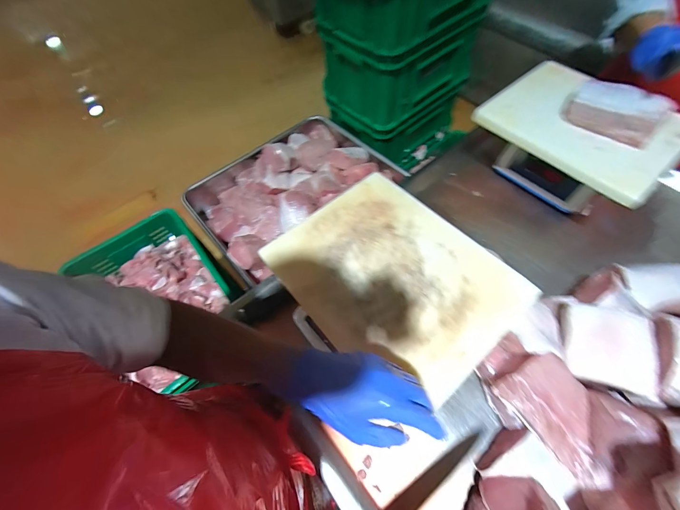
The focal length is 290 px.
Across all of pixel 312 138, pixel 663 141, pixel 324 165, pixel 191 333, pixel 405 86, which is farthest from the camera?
pixel 312 138

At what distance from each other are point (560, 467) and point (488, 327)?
24.4 cm

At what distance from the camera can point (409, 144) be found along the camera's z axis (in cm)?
128.3

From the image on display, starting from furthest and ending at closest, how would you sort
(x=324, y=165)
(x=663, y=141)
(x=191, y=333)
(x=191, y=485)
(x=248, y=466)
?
(x=324, y=165), (x=663, y=141), (x=191, y=333), (x=248, y=466), (x=191, y=485)

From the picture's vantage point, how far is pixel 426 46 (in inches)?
36.56

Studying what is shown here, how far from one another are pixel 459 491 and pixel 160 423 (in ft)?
1.687

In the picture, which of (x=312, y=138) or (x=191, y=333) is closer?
(x=191, y=333)

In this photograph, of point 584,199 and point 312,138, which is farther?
point 312,138

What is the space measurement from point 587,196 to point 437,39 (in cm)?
69.6

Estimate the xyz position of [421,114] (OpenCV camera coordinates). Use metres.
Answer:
(0.335, -0.578, 1.198)

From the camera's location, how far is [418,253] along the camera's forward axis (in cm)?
52.0

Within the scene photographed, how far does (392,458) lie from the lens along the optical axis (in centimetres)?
51.2

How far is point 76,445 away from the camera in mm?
154

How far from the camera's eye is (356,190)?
0.603 m

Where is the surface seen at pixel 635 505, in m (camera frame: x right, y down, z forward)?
(0.371, 0.315, 0.365)

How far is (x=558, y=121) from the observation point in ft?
2.243

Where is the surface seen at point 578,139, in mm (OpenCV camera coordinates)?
(535, -259, 650)

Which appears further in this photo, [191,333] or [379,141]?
[379,141]

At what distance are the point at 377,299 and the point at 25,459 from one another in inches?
15.67

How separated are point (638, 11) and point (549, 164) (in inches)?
19.40

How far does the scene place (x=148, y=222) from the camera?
0.938m

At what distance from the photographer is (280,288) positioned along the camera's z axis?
653 millimetres

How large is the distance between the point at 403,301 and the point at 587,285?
43.6 cm
